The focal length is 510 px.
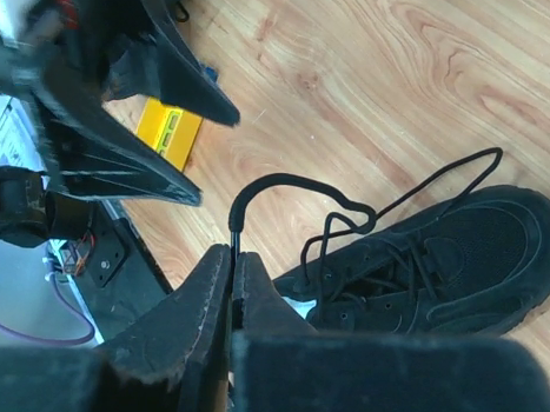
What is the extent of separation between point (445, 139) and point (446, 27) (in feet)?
0.316

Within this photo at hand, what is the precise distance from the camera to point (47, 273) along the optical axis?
0.714 metres

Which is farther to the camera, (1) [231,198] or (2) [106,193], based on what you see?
(1) [231,198]

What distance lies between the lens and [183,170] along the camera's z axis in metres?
0.585

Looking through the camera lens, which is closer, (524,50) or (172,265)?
(524,50)

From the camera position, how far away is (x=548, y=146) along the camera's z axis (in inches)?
14.87

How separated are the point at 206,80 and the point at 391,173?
20.0 centimetres

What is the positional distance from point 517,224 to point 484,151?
92 mm

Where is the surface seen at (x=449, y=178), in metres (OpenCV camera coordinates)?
(0.141, -0.023, 0.415)

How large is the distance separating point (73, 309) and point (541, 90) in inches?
23.47

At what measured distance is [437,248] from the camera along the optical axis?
342mm

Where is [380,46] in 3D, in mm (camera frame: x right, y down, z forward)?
(96, -145, 461)

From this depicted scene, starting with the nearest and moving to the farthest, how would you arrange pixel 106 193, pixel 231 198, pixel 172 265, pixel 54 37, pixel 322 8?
1. pixel 54 37
2. pixel 106 193
3. pixel 322 8
4. pixel 231 198
5. pixel 172 265

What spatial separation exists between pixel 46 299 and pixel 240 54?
0.446m

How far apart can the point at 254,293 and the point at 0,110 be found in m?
0.881

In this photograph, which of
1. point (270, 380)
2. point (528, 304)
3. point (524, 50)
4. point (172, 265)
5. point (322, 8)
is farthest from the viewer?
point (172, 265)

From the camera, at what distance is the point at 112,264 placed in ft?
2.066

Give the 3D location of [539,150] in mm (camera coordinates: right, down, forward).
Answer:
(196, -42, 381)

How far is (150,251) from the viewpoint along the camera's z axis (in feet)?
1.984

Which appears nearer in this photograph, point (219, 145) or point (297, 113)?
point (297, 113)

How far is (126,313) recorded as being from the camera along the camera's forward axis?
0.610 m

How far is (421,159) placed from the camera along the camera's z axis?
0.430m

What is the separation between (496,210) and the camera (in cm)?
33.7
